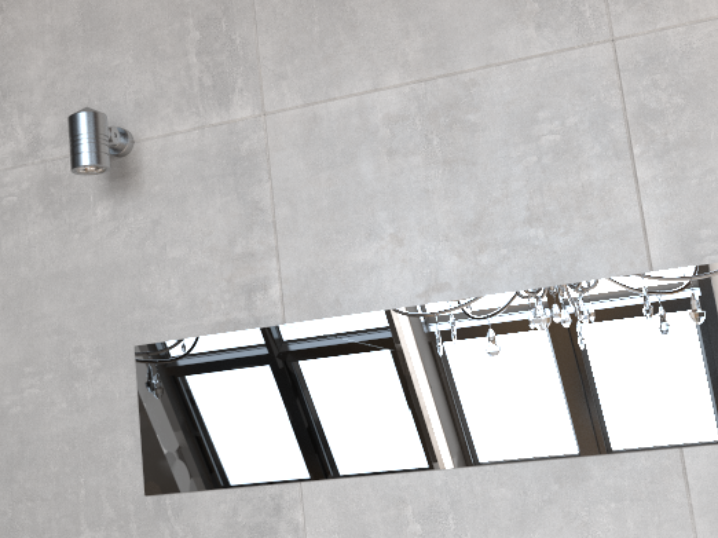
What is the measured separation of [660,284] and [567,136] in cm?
39

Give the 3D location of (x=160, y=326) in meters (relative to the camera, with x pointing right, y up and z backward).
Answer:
(-0.51, -0.15, -3.10)

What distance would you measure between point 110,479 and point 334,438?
615 mm

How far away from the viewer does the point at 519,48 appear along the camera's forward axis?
291 cm

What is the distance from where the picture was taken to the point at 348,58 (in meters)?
3.03

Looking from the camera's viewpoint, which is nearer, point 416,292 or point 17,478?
point 416,292

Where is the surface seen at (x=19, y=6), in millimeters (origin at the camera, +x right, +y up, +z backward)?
(-963, 747, -3368)

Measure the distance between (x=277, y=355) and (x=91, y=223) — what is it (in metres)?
0.65

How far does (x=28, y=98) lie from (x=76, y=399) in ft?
2.81

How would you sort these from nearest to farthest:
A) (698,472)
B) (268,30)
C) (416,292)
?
(698,472)
(416,292)
(268,30)

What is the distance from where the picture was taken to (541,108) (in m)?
2.87

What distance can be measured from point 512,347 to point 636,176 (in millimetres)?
470

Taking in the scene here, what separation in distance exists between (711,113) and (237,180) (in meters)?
1.14

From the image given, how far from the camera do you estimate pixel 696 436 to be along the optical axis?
268 cm

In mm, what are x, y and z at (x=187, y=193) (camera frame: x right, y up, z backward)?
(-443, 195, -3127)

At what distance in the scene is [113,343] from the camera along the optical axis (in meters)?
3.14

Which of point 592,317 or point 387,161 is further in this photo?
point 387,161

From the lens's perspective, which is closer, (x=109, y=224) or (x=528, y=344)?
(x=528, y=344)

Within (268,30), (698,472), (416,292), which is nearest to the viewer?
(698,472)

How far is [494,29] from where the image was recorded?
9.61 feet

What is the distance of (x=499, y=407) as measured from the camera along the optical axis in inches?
111

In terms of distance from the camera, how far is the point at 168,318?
3.10 metres

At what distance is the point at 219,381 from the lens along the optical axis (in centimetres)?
303
